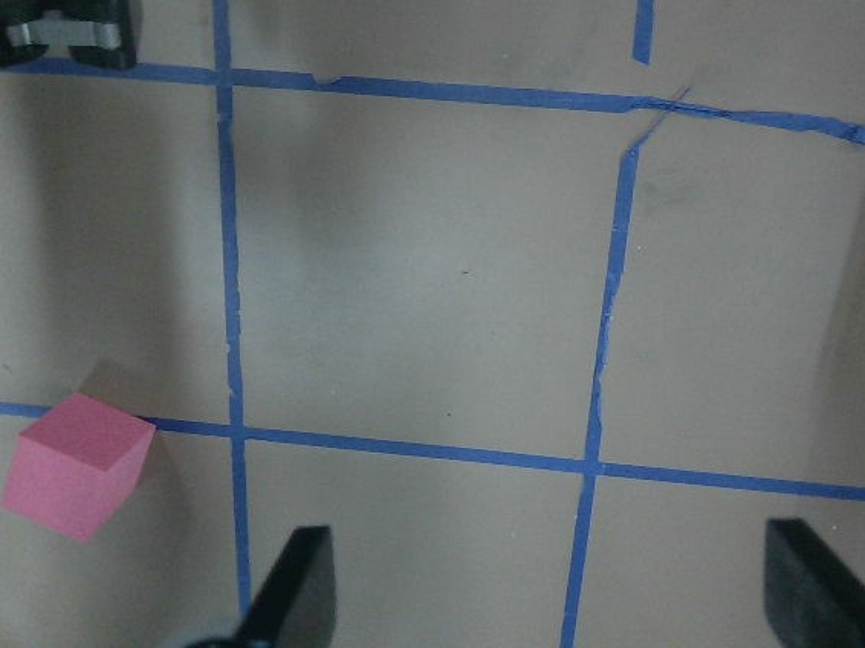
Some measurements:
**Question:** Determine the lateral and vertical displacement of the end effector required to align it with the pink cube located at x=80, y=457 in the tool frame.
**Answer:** Left: 26.7 centimeters, down: 7.7 centimeters

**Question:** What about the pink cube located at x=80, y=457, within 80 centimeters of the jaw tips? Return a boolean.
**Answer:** True

